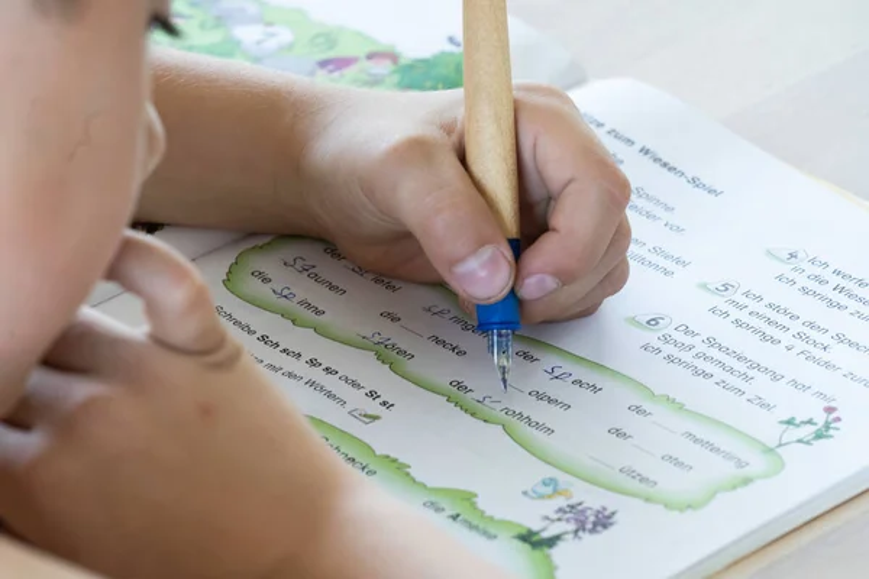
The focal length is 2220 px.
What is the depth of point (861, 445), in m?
0.505
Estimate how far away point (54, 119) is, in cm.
38.3
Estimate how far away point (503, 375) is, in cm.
52.8
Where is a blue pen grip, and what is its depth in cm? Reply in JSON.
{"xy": [503, 307], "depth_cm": 53.2}
